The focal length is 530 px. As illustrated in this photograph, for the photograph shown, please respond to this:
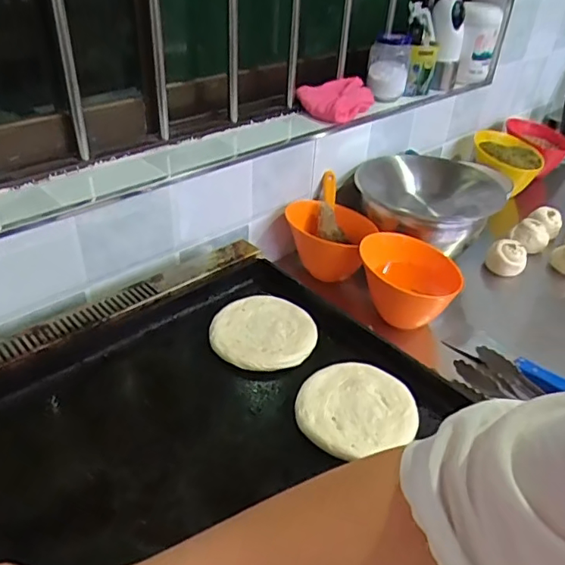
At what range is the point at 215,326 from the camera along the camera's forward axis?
65.3 cm

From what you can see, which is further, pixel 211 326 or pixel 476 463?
pixel 211 326

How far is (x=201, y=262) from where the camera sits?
740mm

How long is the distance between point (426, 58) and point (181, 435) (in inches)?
37.52

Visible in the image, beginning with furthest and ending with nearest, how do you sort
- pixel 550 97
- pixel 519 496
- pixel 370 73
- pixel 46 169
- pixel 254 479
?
1. pixel 550 97
2. pixel 370 73
3. pixel 46 169
4. pixel 254 479
5. pixel 519 496

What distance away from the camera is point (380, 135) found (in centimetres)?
111.9

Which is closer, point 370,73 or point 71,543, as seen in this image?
point 71,543

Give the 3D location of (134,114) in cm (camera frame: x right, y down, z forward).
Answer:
(-21.9, -24.8, 78.6)

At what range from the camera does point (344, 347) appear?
2.135ft

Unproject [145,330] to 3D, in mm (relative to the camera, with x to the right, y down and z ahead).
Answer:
(-170, 60, 660)

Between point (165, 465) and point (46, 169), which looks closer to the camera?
point (165, 465)

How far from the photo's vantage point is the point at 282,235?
37.62 inches

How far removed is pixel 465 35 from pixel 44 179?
3.389ft

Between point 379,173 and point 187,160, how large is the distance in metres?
0.371

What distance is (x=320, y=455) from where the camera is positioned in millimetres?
527

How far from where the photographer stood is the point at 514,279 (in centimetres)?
102.6

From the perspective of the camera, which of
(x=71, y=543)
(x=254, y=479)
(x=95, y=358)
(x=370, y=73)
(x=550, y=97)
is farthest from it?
(x=550, y=97)

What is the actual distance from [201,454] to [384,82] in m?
0.839

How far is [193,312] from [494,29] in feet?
3.872

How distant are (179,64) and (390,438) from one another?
909 mm

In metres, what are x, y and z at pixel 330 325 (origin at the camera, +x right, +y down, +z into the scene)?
(0.061, 0.054, 0.671)

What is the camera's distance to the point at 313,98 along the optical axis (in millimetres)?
1001

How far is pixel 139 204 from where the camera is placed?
2.431 ft
